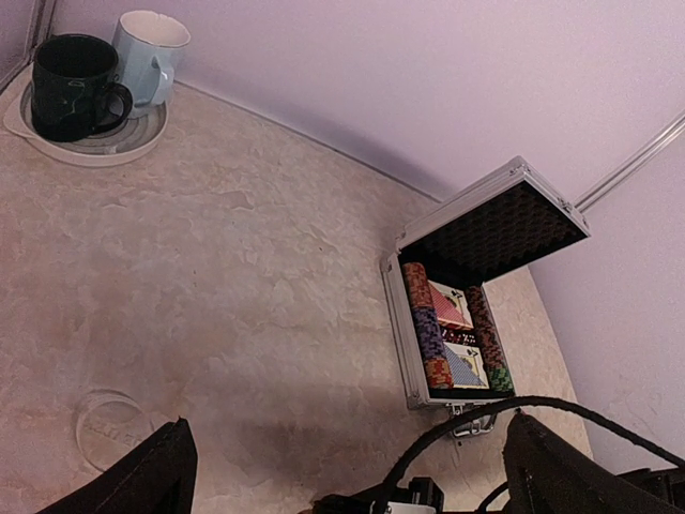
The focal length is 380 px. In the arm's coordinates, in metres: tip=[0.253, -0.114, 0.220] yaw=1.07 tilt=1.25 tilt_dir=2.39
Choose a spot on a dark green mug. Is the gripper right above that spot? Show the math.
Dark green mug: at (77, 91)
Spot straight below the gripper: (175, 485)
Gap right in the image ≈ -0.198 m
Gap up in the image ≈ 0.264 m
Image right, in the arm's axes = (cos(yaw), sin(yaw)) = (cos(1.07), sin(1.07)) = (0.480, 0.877)
Image up, in the arm's axes = (-sin(yaw), cos(yaw)) = (-0.877, 0.480)
Move = gap right × image right + gap up × image up = -0.198 × (0.480, 0.877) + 0.264 × (-0.877, 0.480) = (-0.327, -0.047) m
New position = tip + move = (0.253, -0.114) + (-0.327, -0.047) = (-0.074, -0.161) m
Length of the move = √((-0.327)² + (-0.047)²) = 0.330 m
Lined up (within 0.02 m)? 0.330 ≥ 0.02, so no
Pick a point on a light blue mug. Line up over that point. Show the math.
Light blue mug: at (151, 40)
Spot straight below the gripper: (175, 485)
Gap right in the image ≈ -0.170 m
Gap up in the image ≈ 0.358 m
Image right, in the arm's axes = (cos(yaw), sin(yaw)) = (cos(1.07), sin(1.07)) = (0.480, 0.877)
Image up, in the arm's axes = (-sin(yaw), cos(yaw)) = (-0.877, 0.480)
Move = gap right × image right + gap up × image up = -0.170 × (0.480, 0.877) + 0.358 × (-0.877, 0.480) = (-0.396, 0.023) m
New position = tip + move = (0.253, -0.114) + (-0.396, 0.023) = (-0.143, -0.091) m
Length of the move = √((-0.396)² + 0.023²) = 0.397 m
Lined up to begin with (within 0.02 m)? 0.397 ≥ 0.02, so no
